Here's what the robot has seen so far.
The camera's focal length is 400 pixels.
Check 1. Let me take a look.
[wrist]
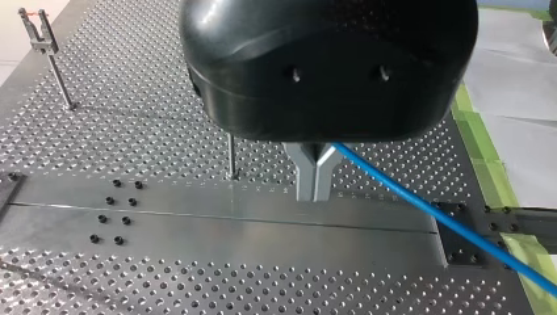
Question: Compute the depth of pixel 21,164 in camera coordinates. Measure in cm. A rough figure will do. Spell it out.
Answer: Fifty-seven centimetres.

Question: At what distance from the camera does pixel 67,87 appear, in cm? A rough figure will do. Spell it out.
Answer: Sixty-nine centimetres.

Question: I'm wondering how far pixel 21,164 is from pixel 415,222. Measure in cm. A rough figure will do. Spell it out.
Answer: Fifty-six centimetres.

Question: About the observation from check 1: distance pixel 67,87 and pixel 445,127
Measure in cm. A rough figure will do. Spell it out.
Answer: Sixty-six centimetres.

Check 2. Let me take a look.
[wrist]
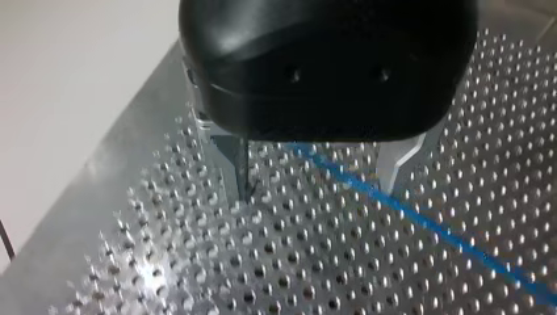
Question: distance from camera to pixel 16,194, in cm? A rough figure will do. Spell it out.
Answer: Thirty-three centimetres.

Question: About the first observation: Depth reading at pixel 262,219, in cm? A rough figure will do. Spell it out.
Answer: Fifty-four centimetres.

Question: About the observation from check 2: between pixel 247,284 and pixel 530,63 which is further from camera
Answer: Pixel 530,63.

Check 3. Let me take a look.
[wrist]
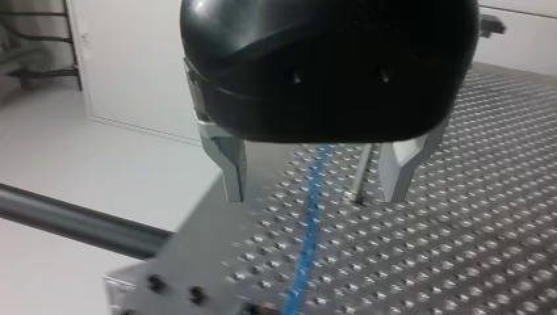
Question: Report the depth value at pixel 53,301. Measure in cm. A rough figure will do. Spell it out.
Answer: One hundred four centimetres.

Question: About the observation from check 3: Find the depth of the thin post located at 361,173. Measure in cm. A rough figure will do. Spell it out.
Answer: Thirty-six centimetres.

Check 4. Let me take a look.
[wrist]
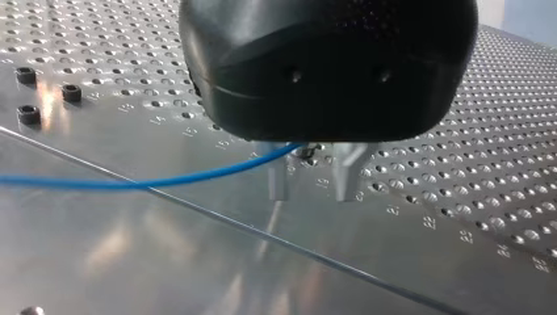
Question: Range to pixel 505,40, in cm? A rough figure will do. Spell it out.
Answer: Sixty-seven centimetres.

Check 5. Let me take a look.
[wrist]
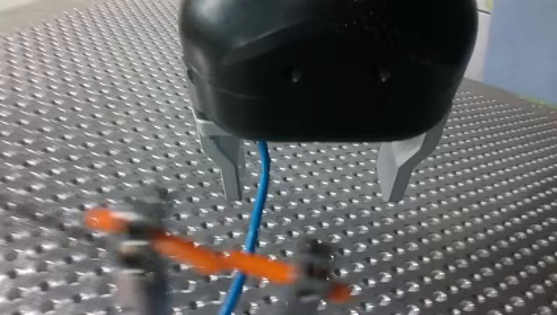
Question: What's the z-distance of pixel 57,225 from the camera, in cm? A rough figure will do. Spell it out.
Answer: Twenty-six centimetres.

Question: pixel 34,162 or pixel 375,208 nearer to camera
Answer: Pixel 34,162.

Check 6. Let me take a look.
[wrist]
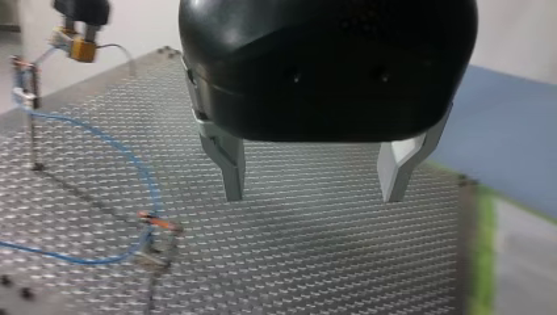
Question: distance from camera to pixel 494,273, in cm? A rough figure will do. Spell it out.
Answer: Sixty-seven centimetres.

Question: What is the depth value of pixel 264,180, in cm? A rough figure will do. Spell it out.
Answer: Seventy centimetres.

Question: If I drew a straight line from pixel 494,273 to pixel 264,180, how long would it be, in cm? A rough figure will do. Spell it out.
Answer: Forty-two centimetres.

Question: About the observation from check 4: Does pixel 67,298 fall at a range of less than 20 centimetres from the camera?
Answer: Yes.

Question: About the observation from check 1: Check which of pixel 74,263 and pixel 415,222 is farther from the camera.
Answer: Pixel 415,222.

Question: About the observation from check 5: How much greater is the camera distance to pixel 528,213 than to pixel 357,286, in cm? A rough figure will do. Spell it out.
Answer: Twelve centimetres.

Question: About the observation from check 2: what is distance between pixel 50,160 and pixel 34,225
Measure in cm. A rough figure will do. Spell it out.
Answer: Six centimetres.

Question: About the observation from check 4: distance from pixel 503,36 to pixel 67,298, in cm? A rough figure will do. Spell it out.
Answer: Seventy-eight centimetres.

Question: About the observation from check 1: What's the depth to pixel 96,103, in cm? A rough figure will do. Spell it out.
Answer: Sixty-seven centimetres.

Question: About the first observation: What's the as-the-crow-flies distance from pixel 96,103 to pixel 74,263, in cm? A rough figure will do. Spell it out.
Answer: Thirty centimetres.

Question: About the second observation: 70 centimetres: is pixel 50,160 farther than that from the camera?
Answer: No.

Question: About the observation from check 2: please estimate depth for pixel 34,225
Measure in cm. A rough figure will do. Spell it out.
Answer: Thirty-two centimetres.

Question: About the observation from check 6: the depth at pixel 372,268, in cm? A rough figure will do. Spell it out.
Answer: Sixty centimetres.

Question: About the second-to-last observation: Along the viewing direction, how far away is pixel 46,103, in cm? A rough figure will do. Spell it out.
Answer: Thirty-six centimetres.

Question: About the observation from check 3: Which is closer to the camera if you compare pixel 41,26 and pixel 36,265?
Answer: Pixel 36,265.

